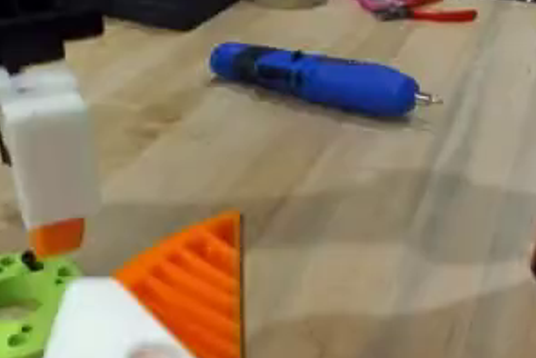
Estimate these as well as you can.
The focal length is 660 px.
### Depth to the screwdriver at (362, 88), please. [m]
0.588 metres.

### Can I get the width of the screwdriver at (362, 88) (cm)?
4.5 centimetres.

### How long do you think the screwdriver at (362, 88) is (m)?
0.220 metres.

